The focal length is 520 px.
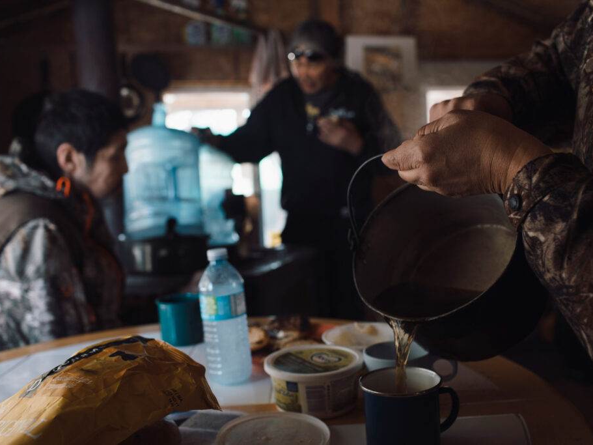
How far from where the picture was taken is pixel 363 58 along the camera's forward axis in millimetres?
5139

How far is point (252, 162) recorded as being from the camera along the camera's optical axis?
3049mm

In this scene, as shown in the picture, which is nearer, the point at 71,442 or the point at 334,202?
the point at 71,442

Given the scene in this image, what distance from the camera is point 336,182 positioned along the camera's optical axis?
277 cm

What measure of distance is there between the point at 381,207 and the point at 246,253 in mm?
1515

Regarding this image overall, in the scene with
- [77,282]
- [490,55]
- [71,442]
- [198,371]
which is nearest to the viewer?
[71,442]

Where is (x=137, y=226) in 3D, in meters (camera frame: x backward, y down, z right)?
(-3.53, 0.03, -1.08)

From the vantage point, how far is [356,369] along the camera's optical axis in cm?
94

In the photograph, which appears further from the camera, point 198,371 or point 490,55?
point 490,55

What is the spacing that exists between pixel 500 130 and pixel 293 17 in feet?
16.3

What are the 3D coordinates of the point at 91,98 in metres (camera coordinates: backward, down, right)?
(-1.86, -0.44, -0.73)

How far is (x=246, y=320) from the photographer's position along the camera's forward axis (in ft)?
3.95

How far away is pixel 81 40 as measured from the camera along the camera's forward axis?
3.25 meters

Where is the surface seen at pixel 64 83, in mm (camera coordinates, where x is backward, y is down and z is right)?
(-4970, -1326, -2205)

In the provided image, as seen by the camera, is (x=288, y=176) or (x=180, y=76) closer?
(x=288, y=176)

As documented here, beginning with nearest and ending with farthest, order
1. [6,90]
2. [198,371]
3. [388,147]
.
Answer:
1. [198,371]
2. [388,147]
3. [6,90]

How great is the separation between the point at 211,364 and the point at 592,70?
3.11ft

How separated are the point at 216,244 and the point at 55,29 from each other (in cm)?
382

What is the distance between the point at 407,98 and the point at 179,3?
2.51 meters

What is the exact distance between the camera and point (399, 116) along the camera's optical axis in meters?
5.43

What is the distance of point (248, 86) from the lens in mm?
5312

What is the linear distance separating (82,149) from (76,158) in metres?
0.04

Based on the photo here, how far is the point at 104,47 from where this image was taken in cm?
326
